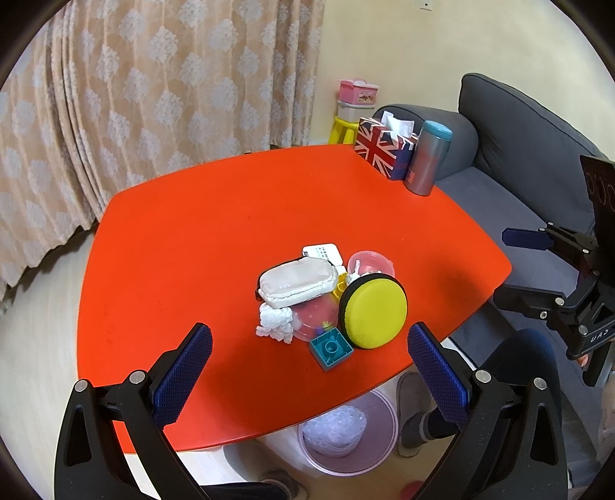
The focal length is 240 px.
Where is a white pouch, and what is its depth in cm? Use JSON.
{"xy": [295, 282], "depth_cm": 23.7}
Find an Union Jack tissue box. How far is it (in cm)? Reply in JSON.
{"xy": [389, 151], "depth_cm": 44.9}
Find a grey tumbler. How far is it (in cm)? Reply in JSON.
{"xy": [434, 137], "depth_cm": 36.1}
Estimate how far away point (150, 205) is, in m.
0.369
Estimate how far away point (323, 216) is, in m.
0.377
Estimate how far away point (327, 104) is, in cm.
131.3
